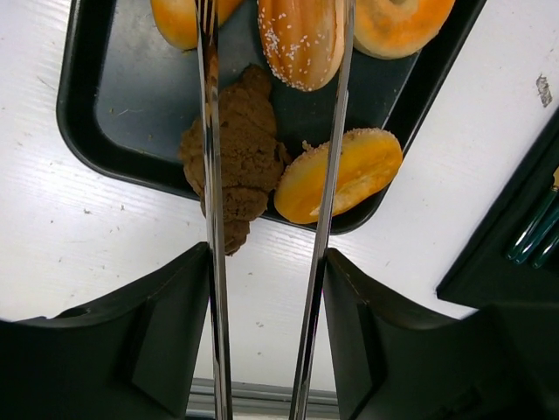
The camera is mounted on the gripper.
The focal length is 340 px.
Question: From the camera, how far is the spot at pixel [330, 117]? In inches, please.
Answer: Around 10.4 in.

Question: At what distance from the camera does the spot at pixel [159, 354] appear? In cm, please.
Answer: About 8.7 cm.

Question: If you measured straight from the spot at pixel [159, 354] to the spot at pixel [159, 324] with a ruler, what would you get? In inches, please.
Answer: 0.3 in

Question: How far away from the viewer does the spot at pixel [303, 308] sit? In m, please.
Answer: 0.347 m, roughly.

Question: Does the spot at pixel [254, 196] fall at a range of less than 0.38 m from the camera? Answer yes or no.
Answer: Yes

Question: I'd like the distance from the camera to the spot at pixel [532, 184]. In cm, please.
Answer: Close to 32.6 cm.

